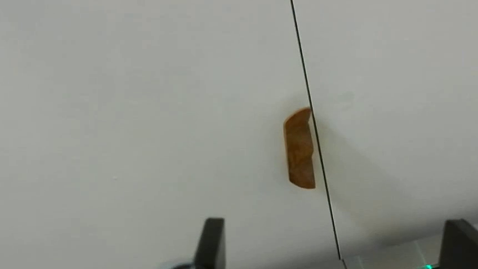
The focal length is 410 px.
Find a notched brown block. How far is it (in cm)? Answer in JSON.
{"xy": [298, 134], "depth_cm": 35.0}
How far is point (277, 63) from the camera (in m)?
0.342
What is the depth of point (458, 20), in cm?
33.1
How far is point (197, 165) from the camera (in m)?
0.380
